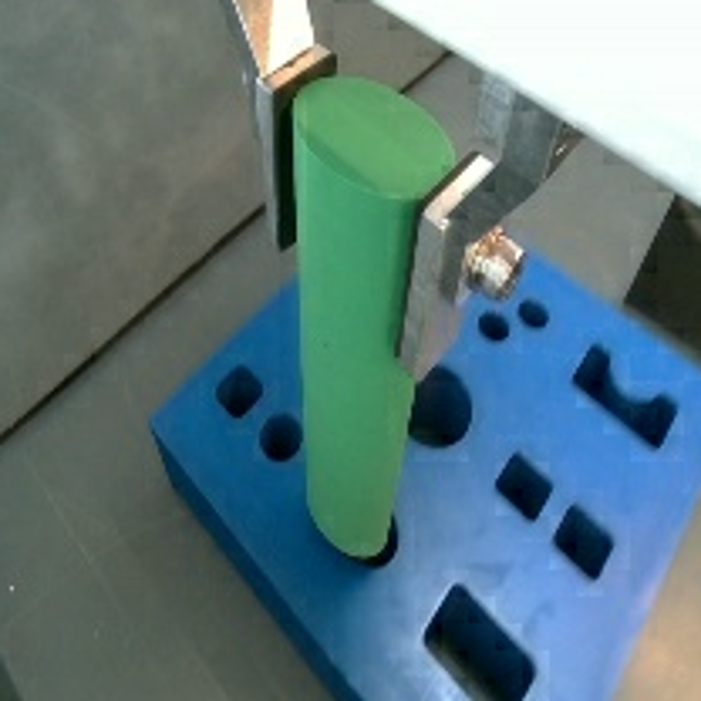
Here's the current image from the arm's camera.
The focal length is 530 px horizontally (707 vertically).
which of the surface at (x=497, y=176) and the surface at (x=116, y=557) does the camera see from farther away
surface at (x=116, y=557)
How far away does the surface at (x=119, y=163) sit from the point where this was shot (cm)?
36.2
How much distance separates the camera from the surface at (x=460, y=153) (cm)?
48.6
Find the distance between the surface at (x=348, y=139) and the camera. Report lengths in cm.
12.6
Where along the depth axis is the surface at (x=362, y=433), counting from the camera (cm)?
17.3
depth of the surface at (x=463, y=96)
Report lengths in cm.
53.0
